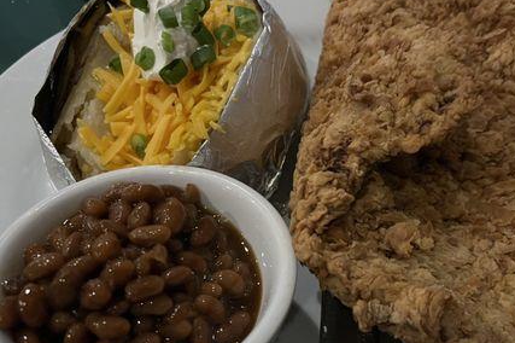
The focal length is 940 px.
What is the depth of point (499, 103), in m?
0.331
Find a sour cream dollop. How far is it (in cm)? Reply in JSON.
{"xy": [156, 28], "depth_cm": 33.8}
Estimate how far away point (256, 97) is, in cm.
33.5
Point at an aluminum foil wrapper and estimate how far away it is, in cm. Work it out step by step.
Location: (240, 118)
Endpoints: (45, 82), (303, 111)
Span in the image = sqrt((303 - 45)**2 + (111 - 82)**2) = 260 px
Actual span ~ 9.5 cm
Depth = focal length * actual span / span in the image = 940 * 9.5 / 260 = 34.3 cm
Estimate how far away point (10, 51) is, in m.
0.437
